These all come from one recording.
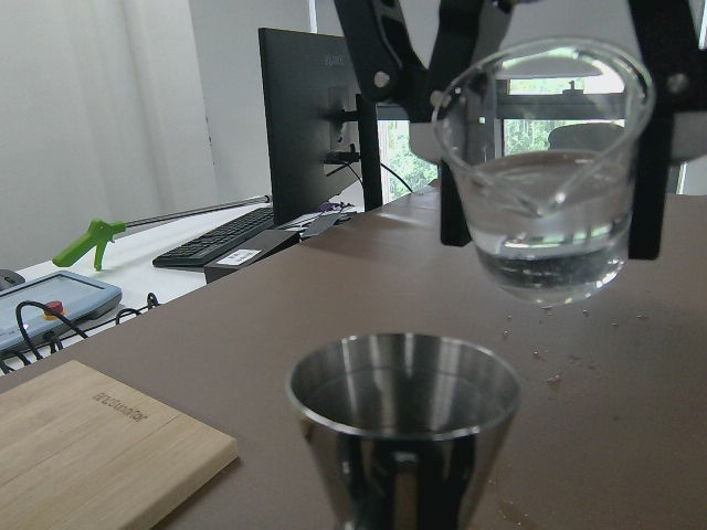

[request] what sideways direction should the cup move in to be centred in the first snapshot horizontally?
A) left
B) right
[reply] A) left
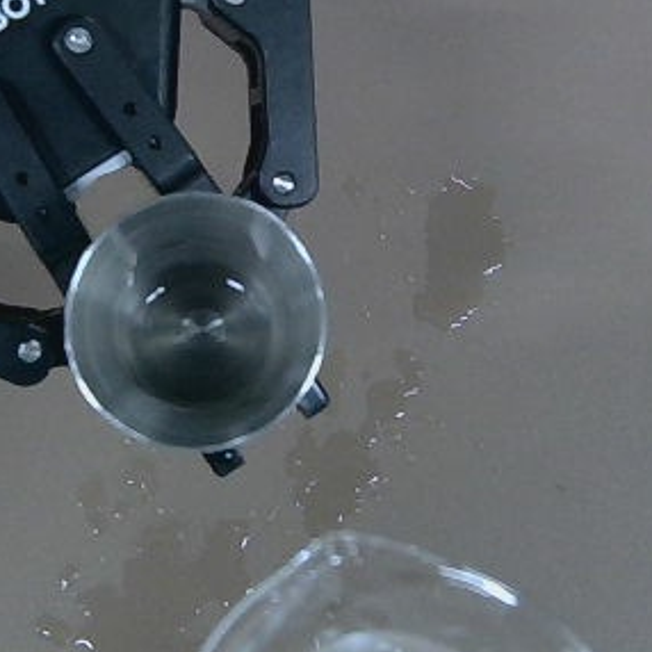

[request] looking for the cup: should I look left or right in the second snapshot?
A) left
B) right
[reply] A) left
